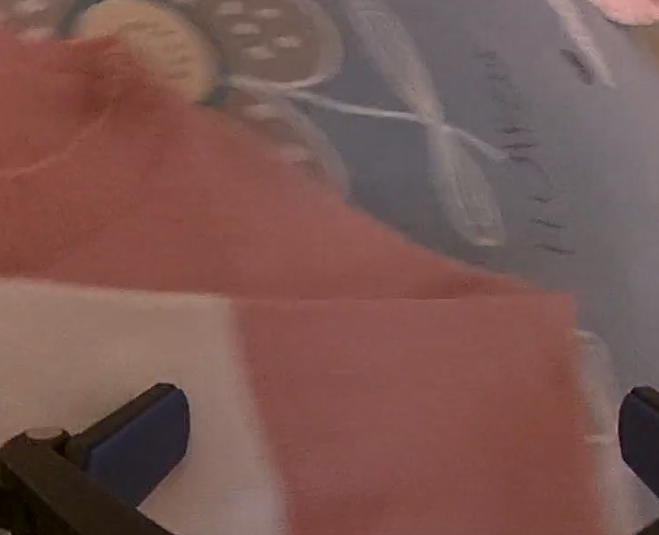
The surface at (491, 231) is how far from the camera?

295 mm.

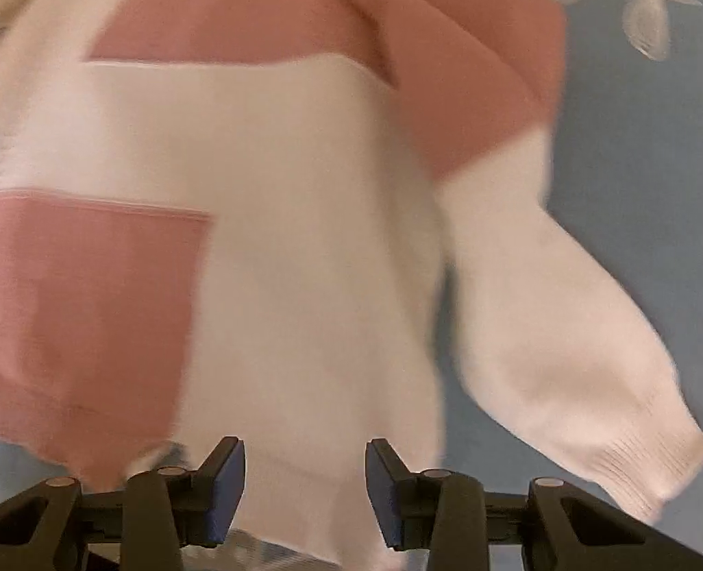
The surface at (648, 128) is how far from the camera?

290 mm.

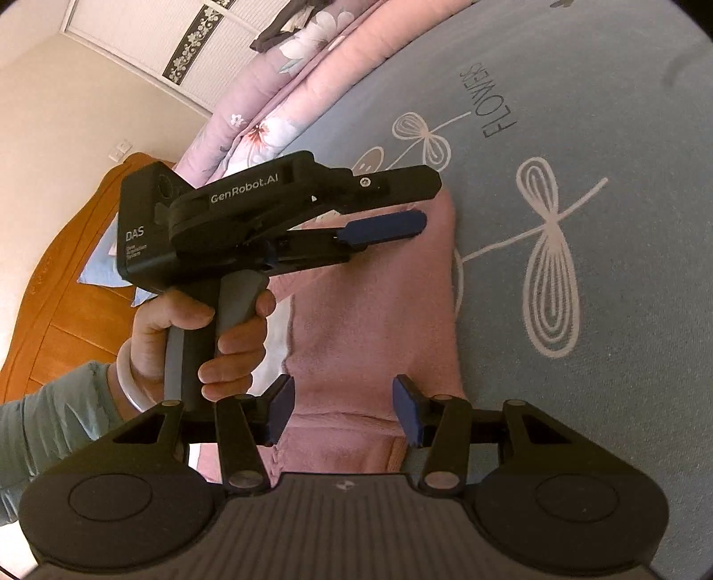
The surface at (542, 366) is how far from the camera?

125 mm.

